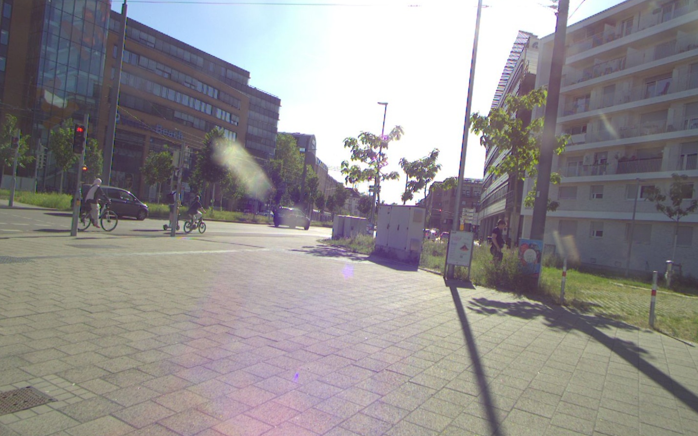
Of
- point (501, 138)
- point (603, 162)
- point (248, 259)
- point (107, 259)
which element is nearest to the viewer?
point (107, 259)

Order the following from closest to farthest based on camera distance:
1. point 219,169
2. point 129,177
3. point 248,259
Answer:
point 248,259 < point 219,169 < point 129,177

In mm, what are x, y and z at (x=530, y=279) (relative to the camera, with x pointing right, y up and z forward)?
(4332, -1413, 11448)

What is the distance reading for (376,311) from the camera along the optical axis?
23.9 ft

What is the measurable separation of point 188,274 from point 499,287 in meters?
7.29

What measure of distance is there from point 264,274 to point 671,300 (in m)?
12.2

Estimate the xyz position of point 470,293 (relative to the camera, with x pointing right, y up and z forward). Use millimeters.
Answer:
(2646, -1574, 10464)

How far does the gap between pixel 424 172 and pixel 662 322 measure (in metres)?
23.9

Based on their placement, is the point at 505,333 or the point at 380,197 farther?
the point at 380,197

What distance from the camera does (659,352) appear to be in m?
6.37

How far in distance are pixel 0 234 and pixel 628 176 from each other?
131ft

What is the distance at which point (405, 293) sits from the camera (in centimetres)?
934

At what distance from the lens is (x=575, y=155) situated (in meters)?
44.4

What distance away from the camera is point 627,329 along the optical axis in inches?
309

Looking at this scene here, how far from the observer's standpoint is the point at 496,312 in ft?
27.1

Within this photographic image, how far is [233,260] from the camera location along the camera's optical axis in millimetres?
11969

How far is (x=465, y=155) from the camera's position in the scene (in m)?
12.9

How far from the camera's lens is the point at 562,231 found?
4508 centimetres

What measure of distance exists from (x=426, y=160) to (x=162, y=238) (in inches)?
771

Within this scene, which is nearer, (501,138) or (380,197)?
(501,138)

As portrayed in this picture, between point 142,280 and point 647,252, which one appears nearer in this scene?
point 142,280

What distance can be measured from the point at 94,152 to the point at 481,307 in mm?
60038

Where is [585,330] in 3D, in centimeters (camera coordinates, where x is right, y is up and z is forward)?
(366, -168, 740)
